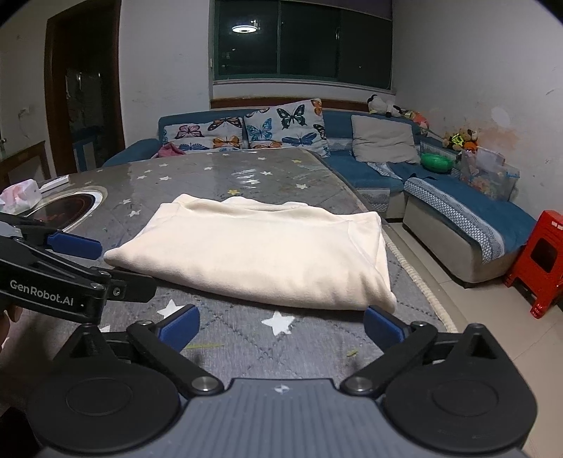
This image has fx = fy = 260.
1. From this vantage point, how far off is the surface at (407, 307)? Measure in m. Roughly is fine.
Around 0.21 m.
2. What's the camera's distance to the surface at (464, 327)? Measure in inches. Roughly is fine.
The depth is 7 in.
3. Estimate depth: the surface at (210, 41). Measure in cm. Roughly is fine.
Somewhere near 166 cm.
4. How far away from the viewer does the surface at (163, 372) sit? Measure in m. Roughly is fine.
It's about 0.06 m away.
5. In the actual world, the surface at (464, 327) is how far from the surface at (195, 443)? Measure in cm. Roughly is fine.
About 24 cm apart.
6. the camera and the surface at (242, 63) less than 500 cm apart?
yep
